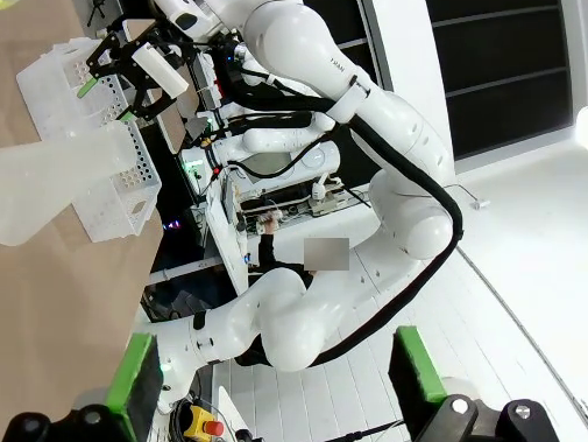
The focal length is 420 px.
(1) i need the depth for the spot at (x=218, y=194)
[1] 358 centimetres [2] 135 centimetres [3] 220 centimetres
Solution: 3
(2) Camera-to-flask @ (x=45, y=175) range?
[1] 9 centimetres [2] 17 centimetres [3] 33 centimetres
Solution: 3
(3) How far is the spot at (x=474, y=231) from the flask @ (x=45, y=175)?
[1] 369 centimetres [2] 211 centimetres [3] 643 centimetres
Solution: 1
